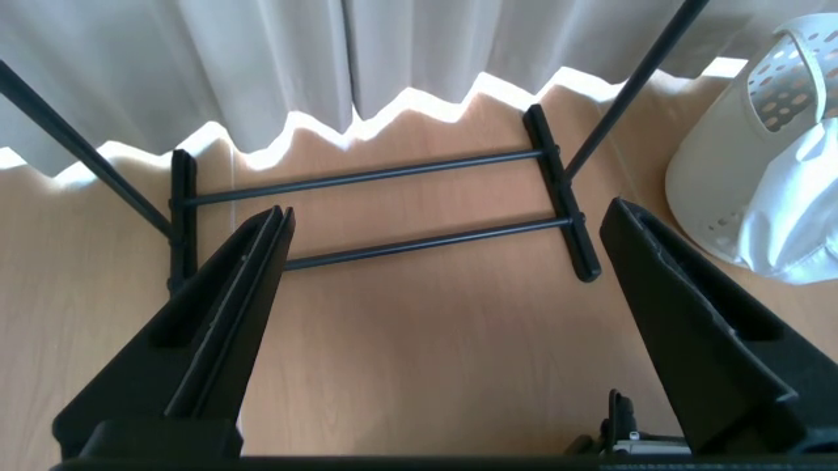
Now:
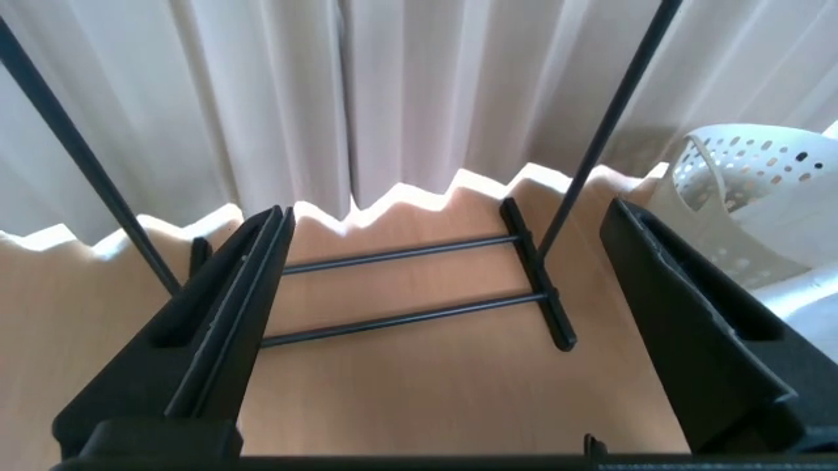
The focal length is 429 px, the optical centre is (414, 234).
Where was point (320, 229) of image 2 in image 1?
[317, 142]
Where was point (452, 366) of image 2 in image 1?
[463, 297]
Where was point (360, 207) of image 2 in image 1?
[363, 117]
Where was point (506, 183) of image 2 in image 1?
[534, 91]
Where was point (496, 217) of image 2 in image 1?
[520, 128]
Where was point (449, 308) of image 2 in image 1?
[462, 233]
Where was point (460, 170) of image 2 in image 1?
[481, 74]
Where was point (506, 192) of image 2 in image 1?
[533, 101]
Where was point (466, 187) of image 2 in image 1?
[487, 94]
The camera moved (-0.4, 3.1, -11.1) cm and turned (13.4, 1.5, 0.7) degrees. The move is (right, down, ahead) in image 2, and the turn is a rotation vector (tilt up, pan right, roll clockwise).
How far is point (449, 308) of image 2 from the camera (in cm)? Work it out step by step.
Same point in image 1: (462, 233)
Lens distortion: small
Without the rotation = (462, 233) rotated by (-13.4, -1.5, -0.7) degrees = (452, 334)
Disparity in y = 334 - 308 = 26 px
Pixels from centre = 334 - 234 = 100 px
Depth = (focal length * move down - pixels from centre * move ahead) / disparity = (429 * 3.1 - 100 * (-11.1)) / 26 = (1329.9 - (-1110)) / 26 = 2439.9 / 26 = 93.8 cm
